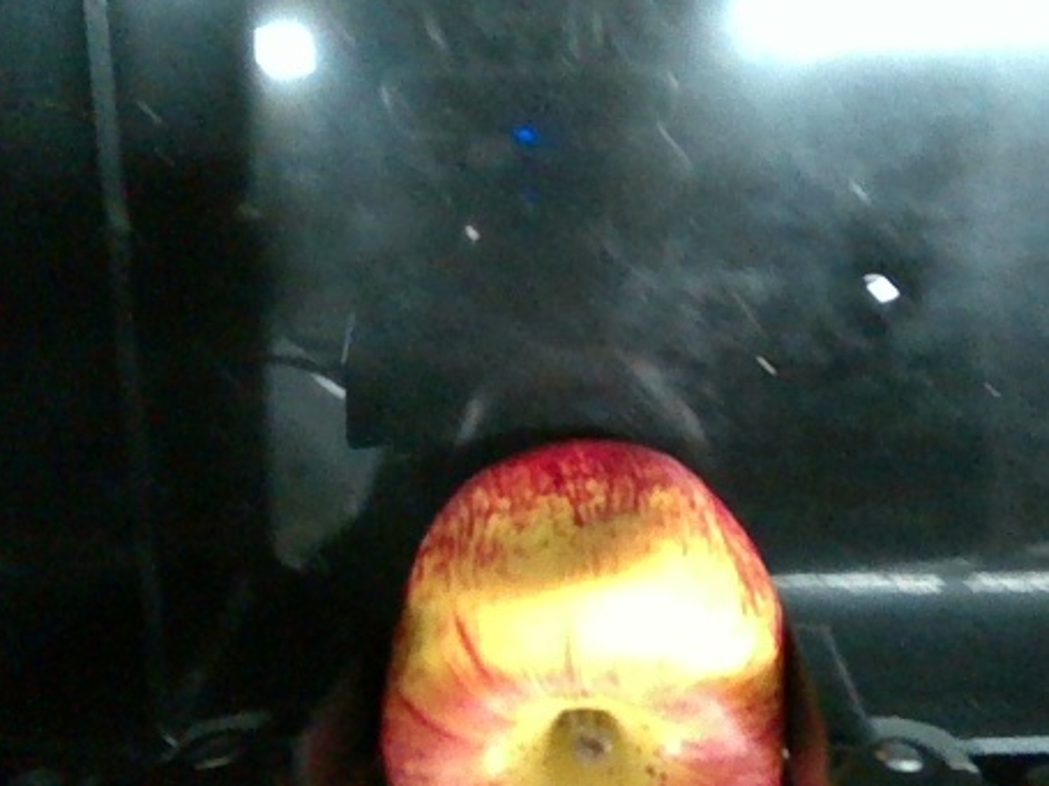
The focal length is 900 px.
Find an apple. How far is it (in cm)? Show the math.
Location: (586, 676)
Edges: (390, 667), (782, 667)
Apparent size = 782 − 390 = 392 px
Actual size ≈ 6.0 cm
Depth = focal length × actual size ÷ apparent size = 900 × 6.0 ÷ 392 = 13.8 cm
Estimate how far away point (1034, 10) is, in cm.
16.7
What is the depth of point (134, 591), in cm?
18.7
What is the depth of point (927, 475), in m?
0.192
